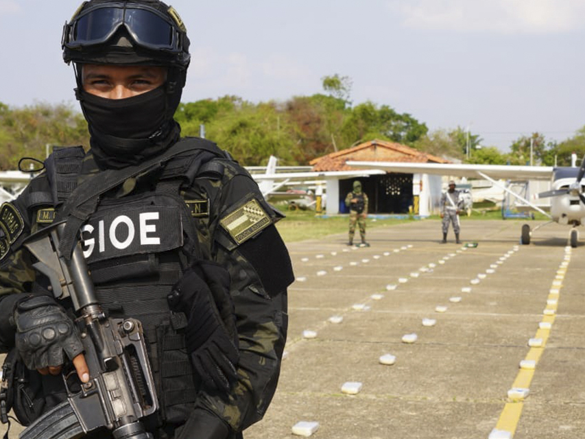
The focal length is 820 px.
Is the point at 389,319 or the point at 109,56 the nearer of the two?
the point at 109,56

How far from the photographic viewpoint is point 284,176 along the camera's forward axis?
119 ft

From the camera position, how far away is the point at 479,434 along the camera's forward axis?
4760mm

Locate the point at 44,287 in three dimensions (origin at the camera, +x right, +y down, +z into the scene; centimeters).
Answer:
(-65, 18, 215)

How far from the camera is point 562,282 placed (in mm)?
12522

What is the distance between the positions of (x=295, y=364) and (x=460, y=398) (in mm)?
1529

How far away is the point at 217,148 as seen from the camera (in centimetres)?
228

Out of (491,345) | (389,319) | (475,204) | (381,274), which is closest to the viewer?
(491,345)

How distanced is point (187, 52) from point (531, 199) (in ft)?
161

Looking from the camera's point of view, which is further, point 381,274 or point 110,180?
point 381,274

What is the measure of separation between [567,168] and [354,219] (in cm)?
660

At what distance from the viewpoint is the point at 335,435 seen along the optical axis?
15.7 feet

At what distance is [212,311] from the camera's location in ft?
6.45

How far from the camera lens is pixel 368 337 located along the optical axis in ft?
25.8

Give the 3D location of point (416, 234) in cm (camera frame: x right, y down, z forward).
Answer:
(396, 49, 2599)

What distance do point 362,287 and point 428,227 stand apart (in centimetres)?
2006

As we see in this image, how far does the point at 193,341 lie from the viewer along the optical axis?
202 cm

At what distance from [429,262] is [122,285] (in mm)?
14425

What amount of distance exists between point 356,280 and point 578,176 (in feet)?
33.7

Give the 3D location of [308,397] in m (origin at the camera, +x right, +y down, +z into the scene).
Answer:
(0.11, 1.22, 5.60)

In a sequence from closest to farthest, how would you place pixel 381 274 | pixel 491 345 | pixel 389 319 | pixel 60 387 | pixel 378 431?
pixel 60 387 < pixel 378 431 < pixel 491 345 < pixel 389 319 < pixel 381 274

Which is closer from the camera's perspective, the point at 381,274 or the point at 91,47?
the point at 91,47

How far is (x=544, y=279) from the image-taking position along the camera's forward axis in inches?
510
